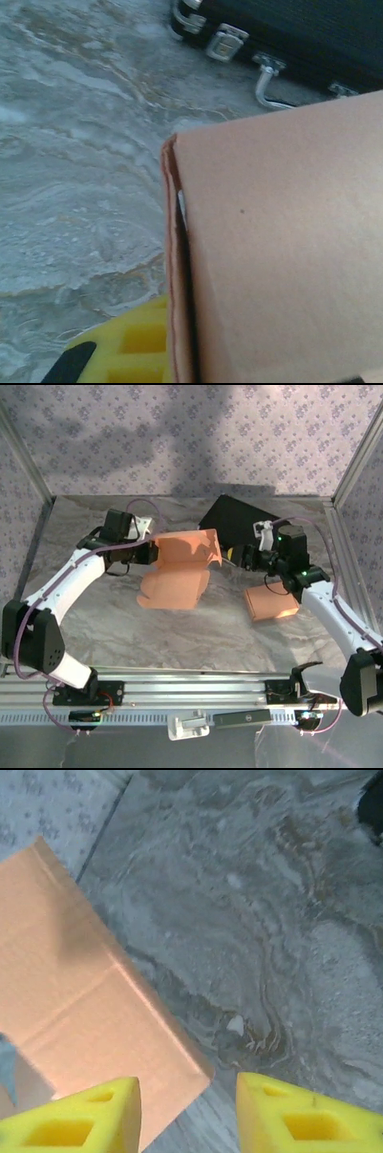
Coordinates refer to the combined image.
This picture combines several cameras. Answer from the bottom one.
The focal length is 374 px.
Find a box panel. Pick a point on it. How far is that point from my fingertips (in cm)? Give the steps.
Where the fingertips would meet: pixel (189, 1092), depth ≈ 9.3 cm
Box panel: pixel (59, 1008), depth ≈ 11.3 cm
Ahead = object depth − fingertip depth = 11.3 − 9.3 = 2.0 cm
Right of the fingertips ≈ -3.9 cm
Down from the fingertips ≈ -1.8 cm
Distance = √(ahead² + right² + down²) = √(2.0² + (-3.9)² + (-1.8)²) = 4.7 cm
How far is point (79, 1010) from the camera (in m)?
0.12
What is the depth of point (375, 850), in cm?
33.9
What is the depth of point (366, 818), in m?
0.29
